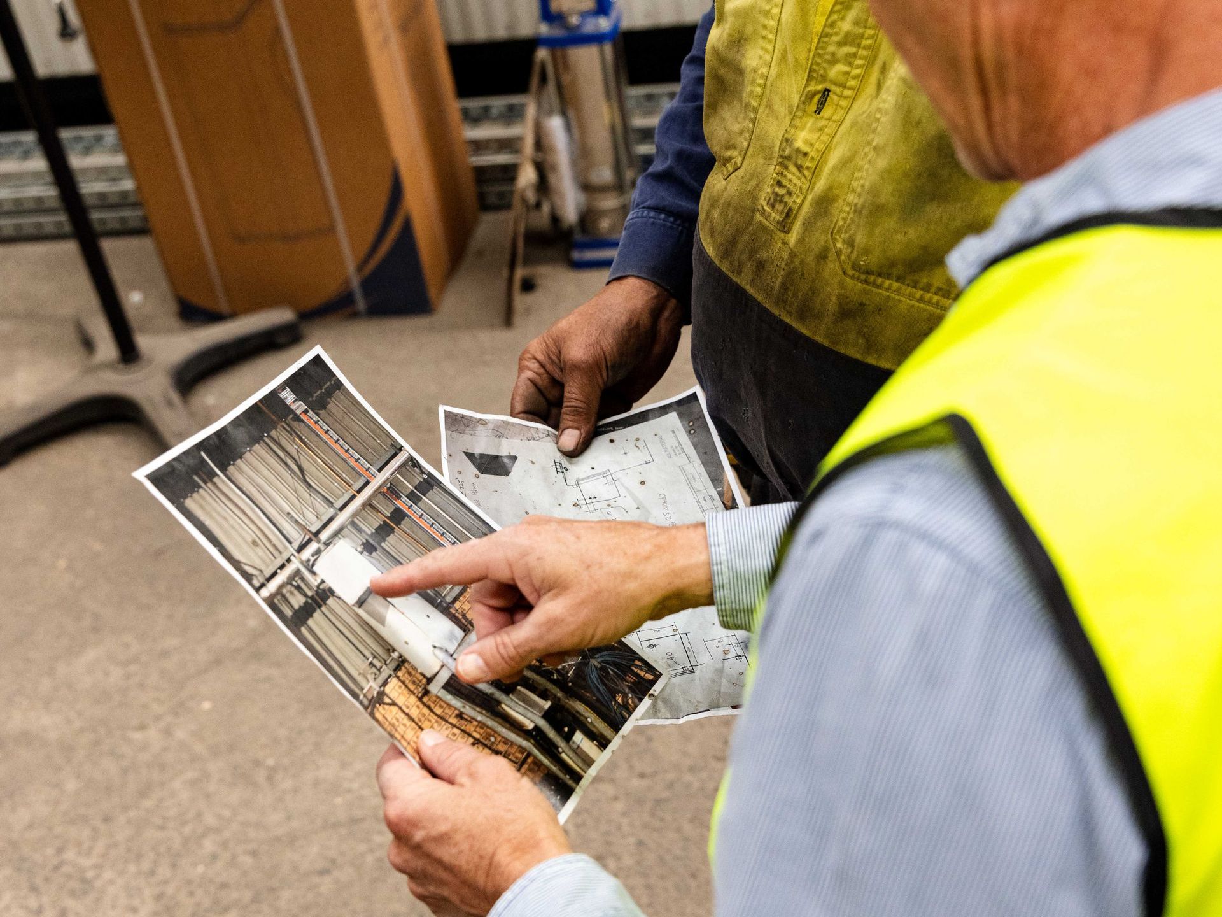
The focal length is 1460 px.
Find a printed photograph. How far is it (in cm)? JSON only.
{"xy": [353, 528], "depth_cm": 80.0}
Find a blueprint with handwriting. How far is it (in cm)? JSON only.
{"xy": [618, 487], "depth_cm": 89.7}
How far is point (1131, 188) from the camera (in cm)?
47.6
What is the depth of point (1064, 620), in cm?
45.5
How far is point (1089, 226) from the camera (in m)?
0.480
